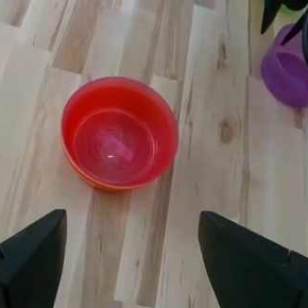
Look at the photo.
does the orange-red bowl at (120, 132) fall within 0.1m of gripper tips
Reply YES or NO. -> NO
